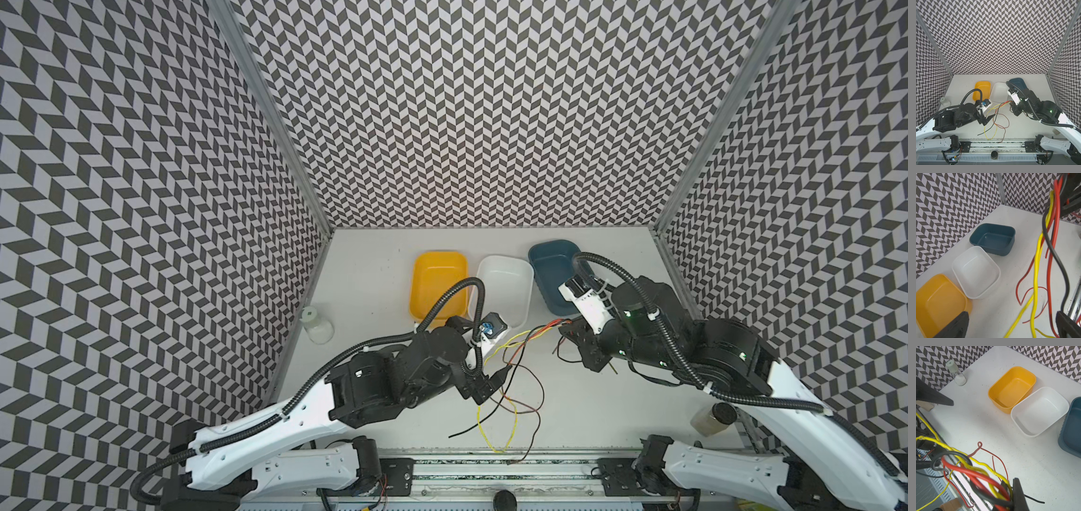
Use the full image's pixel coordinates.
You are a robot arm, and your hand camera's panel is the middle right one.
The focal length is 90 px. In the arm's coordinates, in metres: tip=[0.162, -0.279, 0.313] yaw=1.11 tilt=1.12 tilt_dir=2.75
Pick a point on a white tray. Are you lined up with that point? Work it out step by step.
White tray: at (975, 270)
Spot straight below the gripper: (1020, 331)
Gap right in the image: about -0.214 m
Gap up in the image: about 0.249 m
Image right, in the arm's axes = (cos(yaw), sin(yaw)) = (cos(1.11), sin(1.11)) = (0.445, 0.896)
Image up, in the arm's axes = (-sin(yaw), cos(yaw)) = (-0.896, 0.445)
Move = gap right * image right + gap up * image up = -0.214 * (0.445, 0.896) + 0.249 * (-0.896, 0.445) = (-0.318, -0.081) m
Target = tip + move = (0.162, -0.279) + (-0.318, -0.081) = (-0.156, -0.360) m
Distance to move = sqrt((-0.318)^2 + (-0.081)^2) = 0.328 m
Lined up (within 0.02 m)? 0.328 >= 0.02, so no
